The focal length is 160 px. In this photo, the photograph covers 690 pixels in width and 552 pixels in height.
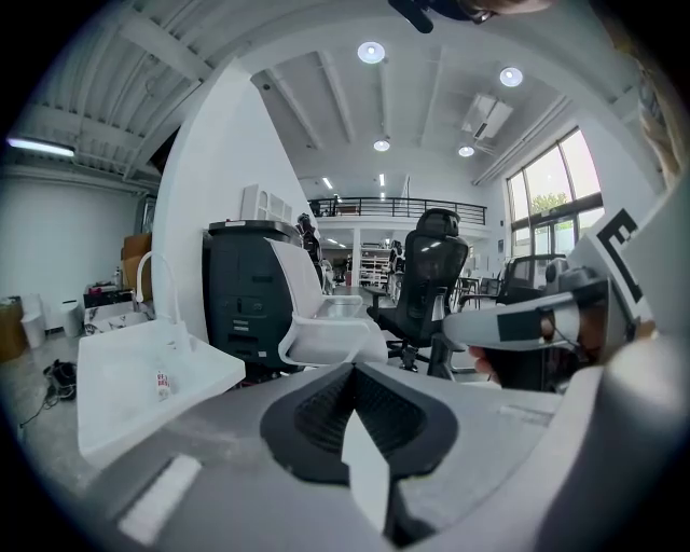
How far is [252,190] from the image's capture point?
1926 millimetres

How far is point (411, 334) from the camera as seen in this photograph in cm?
88.4

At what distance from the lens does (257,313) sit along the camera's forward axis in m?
0.832

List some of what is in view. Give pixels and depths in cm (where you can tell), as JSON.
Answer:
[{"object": "small bottle", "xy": [162, 383]}, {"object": "black chair", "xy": [431, 270], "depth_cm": 86.7}, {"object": "white chair", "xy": [322, 336], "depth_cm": 71.6}]

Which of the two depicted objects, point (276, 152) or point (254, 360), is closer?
point (254, 360)

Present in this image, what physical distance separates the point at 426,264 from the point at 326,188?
21.000ft

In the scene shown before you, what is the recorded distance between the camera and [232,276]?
816 millimetres

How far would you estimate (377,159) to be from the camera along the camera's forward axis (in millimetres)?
4833

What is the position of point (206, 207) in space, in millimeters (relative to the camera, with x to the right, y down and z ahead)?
(-1564, -791, 1387)

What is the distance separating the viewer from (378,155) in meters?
4.747

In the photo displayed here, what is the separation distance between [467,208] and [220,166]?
6.624m

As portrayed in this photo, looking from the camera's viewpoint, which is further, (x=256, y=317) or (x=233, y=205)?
(x=233, y=205)

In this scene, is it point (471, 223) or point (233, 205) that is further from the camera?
point (471, 223)

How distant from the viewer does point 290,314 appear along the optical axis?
85.4cm

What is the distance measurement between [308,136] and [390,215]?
393.6cm

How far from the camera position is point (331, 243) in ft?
21.077

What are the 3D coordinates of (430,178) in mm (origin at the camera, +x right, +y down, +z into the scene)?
(2937, -3535, 4833)

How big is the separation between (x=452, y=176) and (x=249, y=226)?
6.693 m
